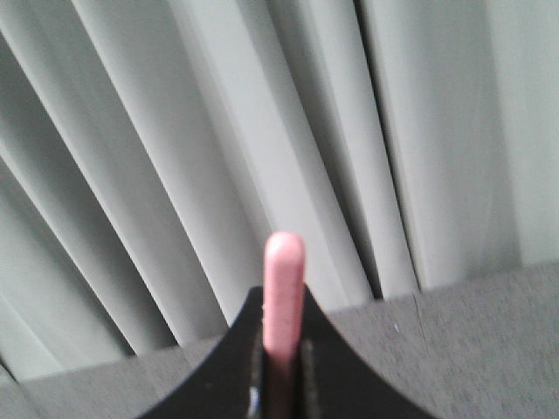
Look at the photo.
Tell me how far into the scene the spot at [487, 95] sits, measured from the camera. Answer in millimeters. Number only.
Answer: 433
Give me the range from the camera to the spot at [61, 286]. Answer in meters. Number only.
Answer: 0.566
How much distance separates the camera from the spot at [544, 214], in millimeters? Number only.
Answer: 470
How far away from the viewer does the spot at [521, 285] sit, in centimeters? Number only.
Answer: 43.5
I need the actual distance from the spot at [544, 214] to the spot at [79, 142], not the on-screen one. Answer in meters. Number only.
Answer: 0.515
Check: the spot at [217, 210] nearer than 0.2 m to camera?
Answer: No
